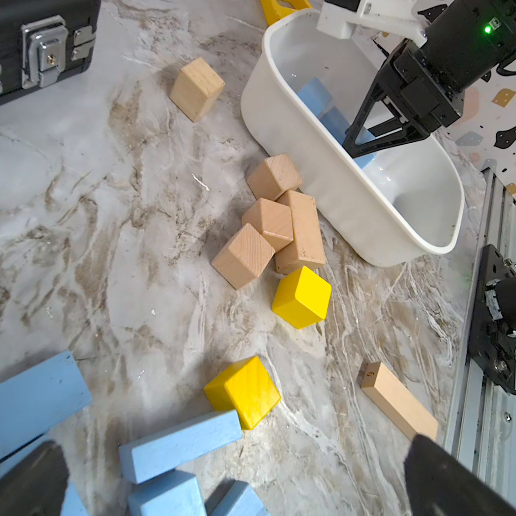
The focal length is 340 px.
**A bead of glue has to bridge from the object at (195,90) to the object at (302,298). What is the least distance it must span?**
roughly 15 cm

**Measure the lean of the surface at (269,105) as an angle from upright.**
roughly 8°

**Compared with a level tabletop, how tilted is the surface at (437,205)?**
roughly 76°

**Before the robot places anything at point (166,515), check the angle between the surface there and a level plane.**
roughly 2°

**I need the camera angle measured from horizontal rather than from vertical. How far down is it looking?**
roughly 49°

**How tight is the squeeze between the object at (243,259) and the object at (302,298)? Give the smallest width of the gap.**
roughly 2 cm

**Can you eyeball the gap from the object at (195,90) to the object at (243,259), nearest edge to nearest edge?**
roughly 11 cm

